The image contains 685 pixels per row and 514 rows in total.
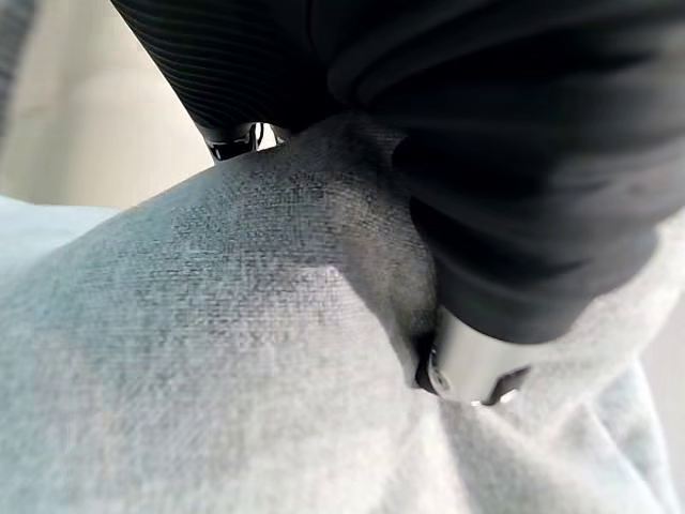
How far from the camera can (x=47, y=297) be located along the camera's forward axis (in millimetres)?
78

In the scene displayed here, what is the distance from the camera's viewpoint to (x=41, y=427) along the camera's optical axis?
0.219ft

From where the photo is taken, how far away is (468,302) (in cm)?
7.0

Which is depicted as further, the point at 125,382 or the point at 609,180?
the point at 125,382

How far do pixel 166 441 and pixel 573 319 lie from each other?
8.6 centimetres

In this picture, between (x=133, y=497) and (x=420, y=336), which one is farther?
(x=420, y=336)

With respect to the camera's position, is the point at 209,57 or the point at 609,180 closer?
the point at 609,180

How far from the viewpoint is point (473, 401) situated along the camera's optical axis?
0.280 ft

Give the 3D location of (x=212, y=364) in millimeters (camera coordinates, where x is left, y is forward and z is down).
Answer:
(28, 69, 18)

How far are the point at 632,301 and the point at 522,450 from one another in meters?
0.050

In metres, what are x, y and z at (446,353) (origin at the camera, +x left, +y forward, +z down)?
(-0.023, 0.080, 0.019)

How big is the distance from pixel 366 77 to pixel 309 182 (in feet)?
0.076

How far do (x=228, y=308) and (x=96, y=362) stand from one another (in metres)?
0.029

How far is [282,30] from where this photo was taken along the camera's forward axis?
68 mm

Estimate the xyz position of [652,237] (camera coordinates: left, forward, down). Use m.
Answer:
(-0.053, 0.059, -0.007)

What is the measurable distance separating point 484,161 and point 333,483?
0.239 feet

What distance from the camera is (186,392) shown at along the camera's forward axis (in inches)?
2.68

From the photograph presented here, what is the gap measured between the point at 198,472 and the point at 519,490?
83 mm

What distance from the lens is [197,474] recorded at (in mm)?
66

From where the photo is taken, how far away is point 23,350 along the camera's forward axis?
0.072 m

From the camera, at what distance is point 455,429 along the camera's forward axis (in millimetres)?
95
